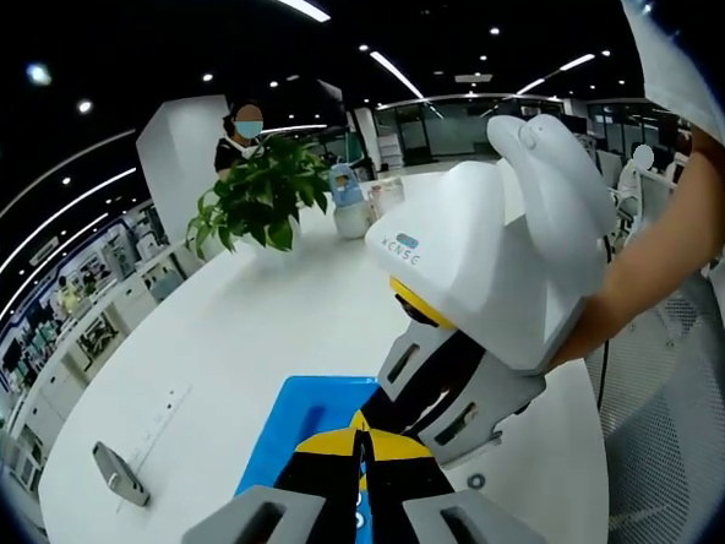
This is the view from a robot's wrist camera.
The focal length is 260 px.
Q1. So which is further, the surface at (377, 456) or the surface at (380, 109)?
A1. the surface at (380, 109)

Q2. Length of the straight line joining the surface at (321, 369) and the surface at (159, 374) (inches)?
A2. 15.0 inches

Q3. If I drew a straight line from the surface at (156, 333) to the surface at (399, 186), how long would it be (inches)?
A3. 30.6 inches

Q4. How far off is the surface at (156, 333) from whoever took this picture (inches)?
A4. 21.3 inches

